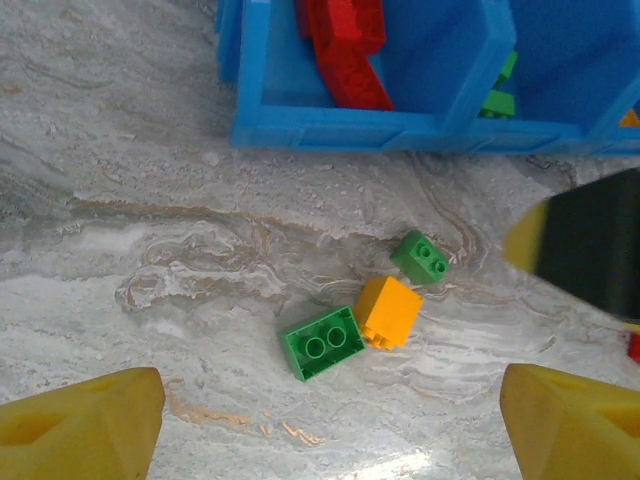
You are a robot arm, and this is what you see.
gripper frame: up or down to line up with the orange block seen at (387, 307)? The gripper should go down.
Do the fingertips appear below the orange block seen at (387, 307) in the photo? Yes.
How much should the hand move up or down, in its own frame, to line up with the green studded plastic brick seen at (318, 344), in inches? You'd move 4 inches down.
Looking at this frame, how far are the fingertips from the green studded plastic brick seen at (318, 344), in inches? Estimated at 6 inches.
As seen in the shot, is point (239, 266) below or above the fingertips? In the shot, point (239, 266) is above the fingertips.
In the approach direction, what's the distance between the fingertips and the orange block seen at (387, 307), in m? Roughly 0.15 metres ahead of the tips.
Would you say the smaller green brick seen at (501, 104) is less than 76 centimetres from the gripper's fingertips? yes
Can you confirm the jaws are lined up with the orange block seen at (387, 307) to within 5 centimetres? no
